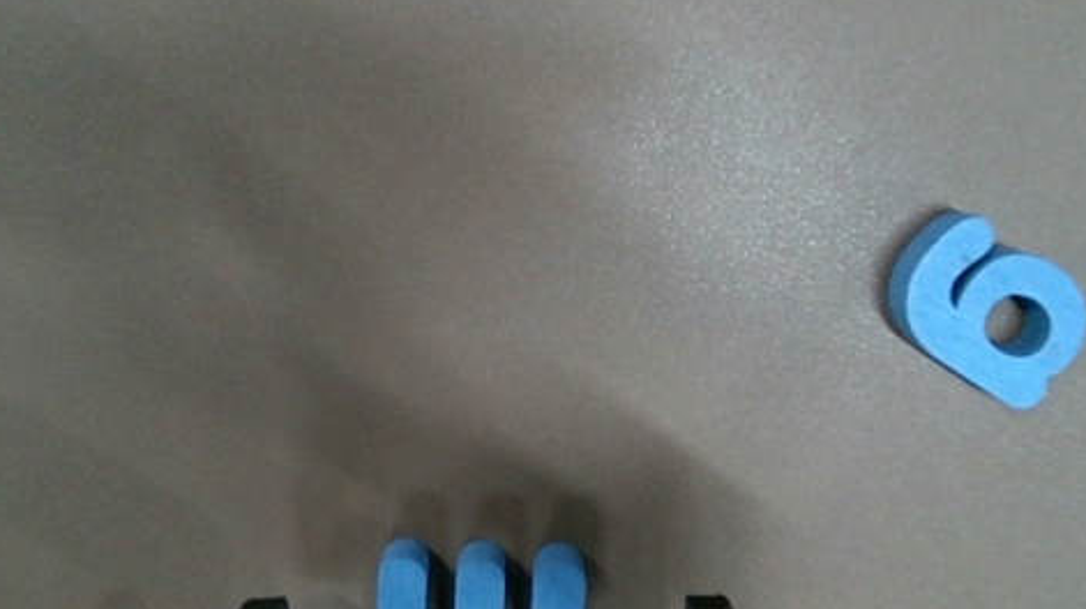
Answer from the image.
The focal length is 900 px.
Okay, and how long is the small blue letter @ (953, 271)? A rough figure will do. At its longest, the small blue letter @ (953, 271) measures roughly 3 cm.
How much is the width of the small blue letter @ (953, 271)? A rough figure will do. To fit around the small blue letter @ (953, 271), the fingers should spread 2 cm.
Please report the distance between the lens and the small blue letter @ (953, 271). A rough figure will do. The camera's distance to the small blue letter @ (953, 271) comes out to 15 cm.
